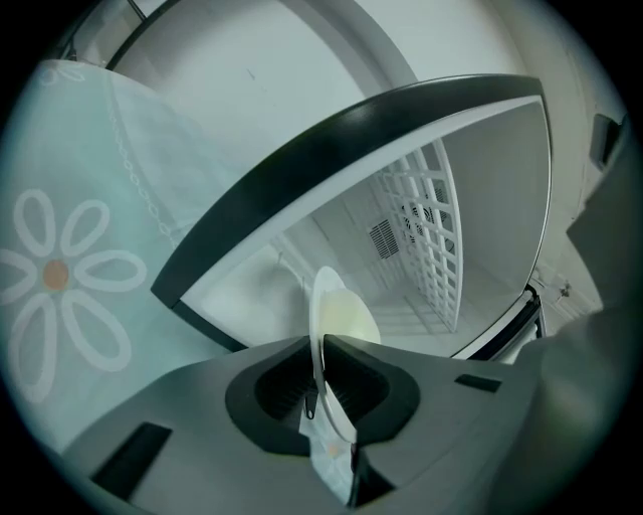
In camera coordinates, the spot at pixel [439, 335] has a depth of 251 mm.
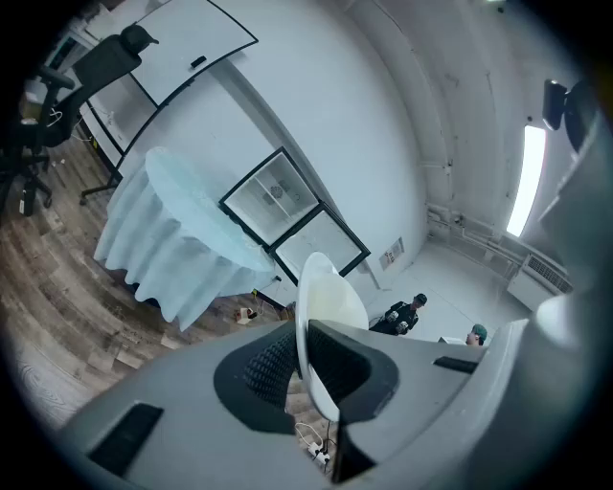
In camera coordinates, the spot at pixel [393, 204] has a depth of 1739 mm.
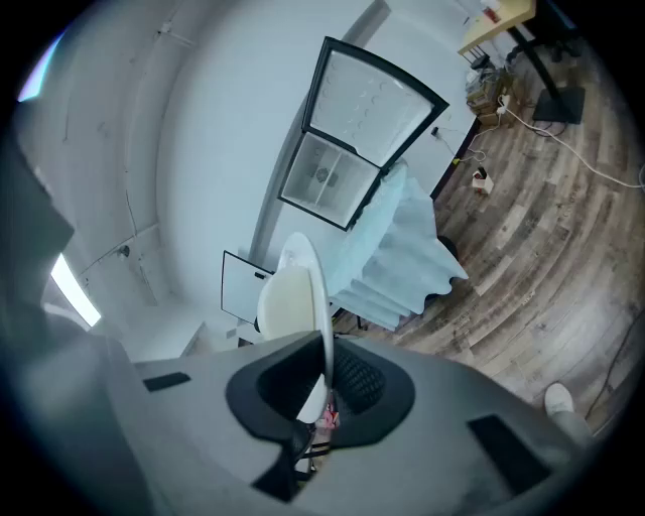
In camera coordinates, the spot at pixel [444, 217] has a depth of 1057 mm.
